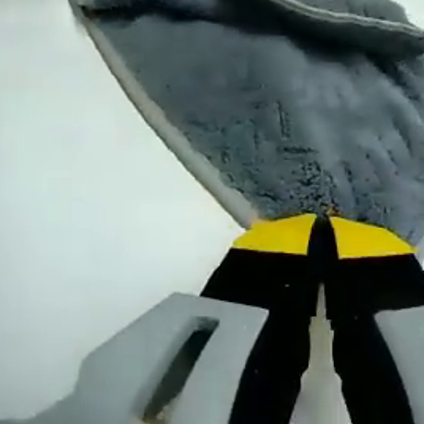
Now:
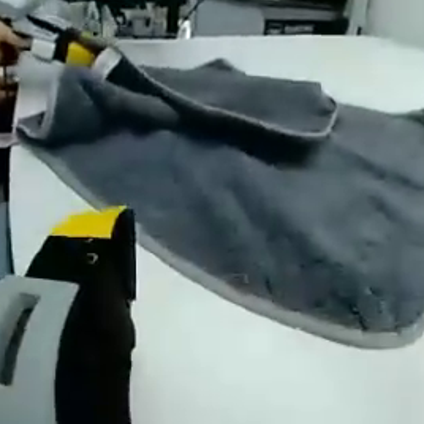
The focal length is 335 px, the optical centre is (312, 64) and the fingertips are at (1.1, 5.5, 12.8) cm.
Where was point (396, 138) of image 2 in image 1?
out of view
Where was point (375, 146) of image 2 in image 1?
[423, 73]
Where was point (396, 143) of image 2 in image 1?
out of view
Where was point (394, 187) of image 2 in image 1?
out of view
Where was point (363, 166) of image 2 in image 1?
[398, 82]
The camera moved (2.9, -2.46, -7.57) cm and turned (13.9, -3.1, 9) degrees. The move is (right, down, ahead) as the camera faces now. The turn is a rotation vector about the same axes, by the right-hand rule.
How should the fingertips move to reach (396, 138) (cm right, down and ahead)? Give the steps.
Same point in image 1: out of view, so can't triangulate
Depth by eye ≈ 34.6 cm
Right of the camera ≈ 8.9 cm
Down from the camera ≈ 7.9 cm
From the fingertips = (right, down, depth) − fingertips = (8.9, 7.9, 34.6) − (1.1, 5.5, 12.8) = (7.8, 2.4, 21.8) cm
Would closing now pinch that exact spot? no
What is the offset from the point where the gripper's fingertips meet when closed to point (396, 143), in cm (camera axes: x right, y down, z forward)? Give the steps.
Same point in image 1: out of view, so can't triangulate
Depth by eye ≈ 33.4 cm
Right of the camera ≈ 8.6 cm
Down from the camera ≈ 8.1 cm
From the fingertips = (right, down, depth) − fingertips = (8.6, 8.1, 33.4) − (1.1, 5.5, 12.8) = (7.5, 2.6, 20.6) cm
Would closing now pinch that exact spot? no
